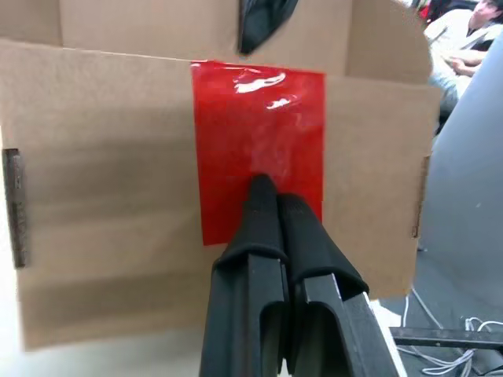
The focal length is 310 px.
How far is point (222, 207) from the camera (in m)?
0.104
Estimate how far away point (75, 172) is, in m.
0.094
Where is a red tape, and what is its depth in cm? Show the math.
Pixel: (259, 115)
Edge pixels: (196, 154), (323, 147)
Apparent size = √((323 − 196)² + (154 − 147)²) = 127 px
Physical size ≈ 4.6 cm
Depth = focal length × physical size / apparent size = 310 × 4.6 / 127 = 11.2 cm
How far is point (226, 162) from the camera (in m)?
0.102
